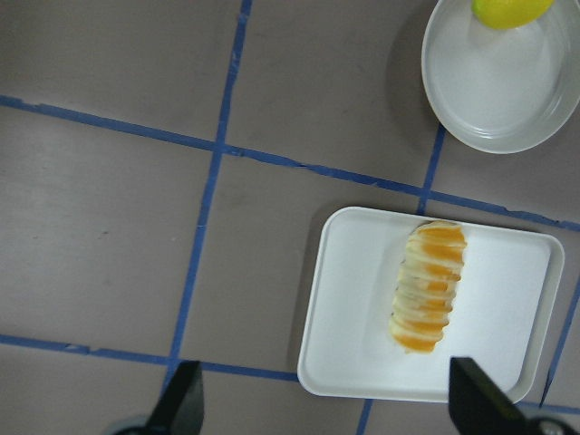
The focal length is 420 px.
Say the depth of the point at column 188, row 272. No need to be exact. The point at column 188, row 272 sits about 45cm away.
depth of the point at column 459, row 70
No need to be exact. Roughly 46cm from the viewpoint.
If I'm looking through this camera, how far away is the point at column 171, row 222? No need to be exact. 44cm.
